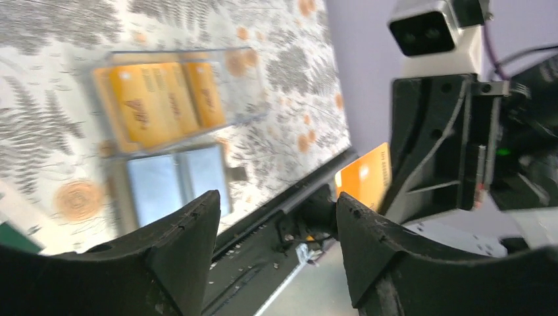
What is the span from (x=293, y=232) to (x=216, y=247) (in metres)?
0.17

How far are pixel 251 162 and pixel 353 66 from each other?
437 millimetres

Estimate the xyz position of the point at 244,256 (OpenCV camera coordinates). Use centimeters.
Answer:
(-5.6, 14.8, 43.8)

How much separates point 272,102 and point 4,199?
381 millimetres

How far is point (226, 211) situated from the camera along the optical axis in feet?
1.32

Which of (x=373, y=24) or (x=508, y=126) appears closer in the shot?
(x=508, y=126)

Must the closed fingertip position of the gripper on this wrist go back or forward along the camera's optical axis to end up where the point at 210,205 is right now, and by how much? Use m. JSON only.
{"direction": "back", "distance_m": 0.022}

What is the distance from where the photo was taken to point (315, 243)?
1.936 ft

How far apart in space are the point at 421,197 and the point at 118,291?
20.4cm

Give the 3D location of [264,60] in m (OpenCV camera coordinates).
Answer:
(-0.028, -0.179, 0.505)

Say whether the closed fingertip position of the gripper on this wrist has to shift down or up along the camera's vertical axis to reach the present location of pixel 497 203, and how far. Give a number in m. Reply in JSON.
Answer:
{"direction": "down", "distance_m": 0.026}

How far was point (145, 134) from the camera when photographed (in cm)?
30.0

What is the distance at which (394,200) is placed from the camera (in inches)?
7.39

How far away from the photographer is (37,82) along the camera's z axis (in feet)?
0.82

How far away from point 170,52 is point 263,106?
0.18 metres

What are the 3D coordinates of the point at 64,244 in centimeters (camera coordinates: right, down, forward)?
(-19.9, 7.7, 25.8)

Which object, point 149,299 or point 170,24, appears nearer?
point 149,299

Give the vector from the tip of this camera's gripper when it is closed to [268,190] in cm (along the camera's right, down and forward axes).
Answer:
(-1.9, 3.3, 34.4)

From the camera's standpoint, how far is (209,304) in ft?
1.25

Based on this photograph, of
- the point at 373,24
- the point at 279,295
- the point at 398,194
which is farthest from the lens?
the point at 373,24

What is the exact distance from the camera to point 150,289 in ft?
0.23

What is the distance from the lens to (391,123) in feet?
0.73

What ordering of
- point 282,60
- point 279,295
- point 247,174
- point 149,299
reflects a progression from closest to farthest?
point 149,299, point 247,174, point 279,295, point 282,60

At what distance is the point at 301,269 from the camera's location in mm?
557

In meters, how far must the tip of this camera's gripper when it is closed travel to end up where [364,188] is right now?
0.06

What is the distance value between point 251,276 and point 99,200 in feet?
0.84

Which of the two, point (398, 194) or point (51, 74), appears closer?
point (398, 194)
